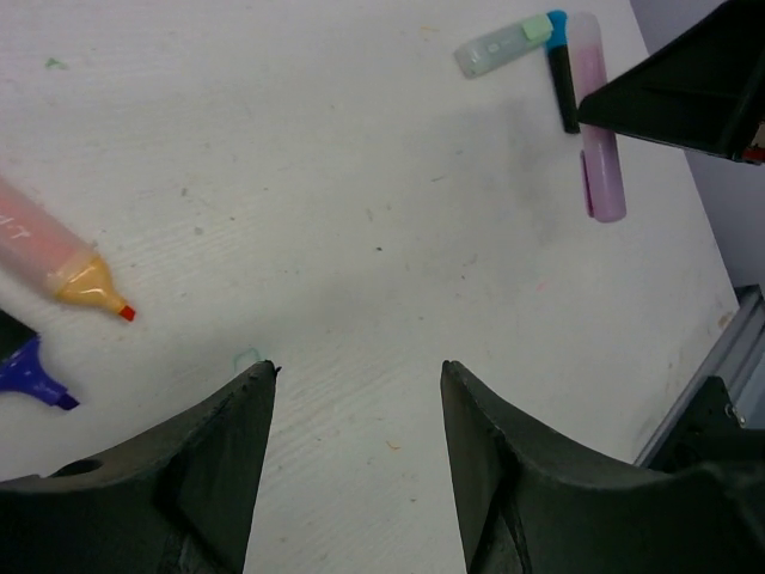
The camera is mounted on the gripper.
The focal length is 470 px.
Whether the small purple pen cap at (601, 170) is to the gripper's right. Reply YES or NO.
YES
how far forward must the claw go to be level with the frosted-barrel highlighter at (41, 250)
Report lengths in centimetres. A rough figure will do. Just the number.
4
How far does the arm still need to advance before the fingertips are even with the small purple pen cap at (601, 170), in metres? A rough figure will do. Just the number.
0.14
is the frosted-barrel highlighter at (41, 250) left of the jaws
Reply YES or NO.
YES
